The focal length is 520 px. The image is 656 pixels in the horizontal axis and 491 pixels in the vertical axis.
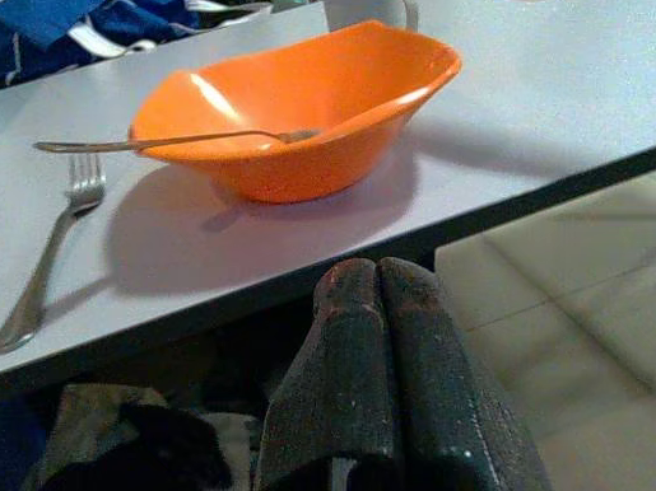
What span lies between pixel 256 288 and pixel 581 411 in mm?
847

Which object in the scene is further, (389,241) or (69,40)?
(69,40)

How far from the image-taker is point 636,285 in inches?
42.97

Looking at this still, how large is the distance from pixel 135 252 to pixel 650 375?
3.127 feet

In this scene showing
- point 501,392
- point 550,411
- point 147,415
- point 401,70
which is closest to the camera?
point 501,392

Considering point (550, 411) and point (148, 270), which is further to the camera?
point (550, 411)

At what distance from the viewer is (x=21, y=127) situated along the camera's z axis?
0.55m

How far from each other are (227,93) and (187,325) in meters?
0.18

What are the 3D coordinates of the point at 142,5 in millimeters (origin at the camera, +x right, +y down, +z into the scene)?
(-322, -415, 906)

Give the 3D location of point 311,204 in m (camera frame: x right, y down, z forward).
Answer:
(-0.009, -0.022, 0.283)

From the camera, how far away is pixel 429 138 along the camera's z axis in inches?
12.74

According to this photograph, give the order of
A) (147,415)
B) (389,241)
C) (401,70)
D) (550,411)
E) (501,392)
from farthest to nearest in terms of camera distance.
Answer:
(550,411) > (147,415) > (401,70) > (389,241) > (501,392)

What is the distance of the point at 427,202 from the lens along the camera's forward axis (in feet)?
0.86

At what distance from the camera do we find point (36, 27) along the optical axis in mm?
814

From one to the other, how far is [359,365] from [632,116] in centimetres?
30.3

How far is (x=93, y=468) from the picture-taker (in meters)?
0.67

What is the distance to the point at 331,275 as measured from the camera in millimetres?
95

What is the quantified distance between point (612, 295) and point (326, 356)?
118.4 centimetres

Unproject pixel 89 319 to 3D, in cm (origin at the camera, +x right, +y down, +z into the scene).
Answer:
(-10.7, 3.3, 23.5)

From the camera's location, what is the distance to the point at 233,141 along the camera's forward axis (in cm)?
33.0

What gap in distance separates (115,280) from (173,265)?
2.9cm

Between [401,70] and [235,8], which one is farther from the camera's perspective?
[235,8]

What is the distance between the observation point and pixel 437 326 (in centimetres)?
7.2
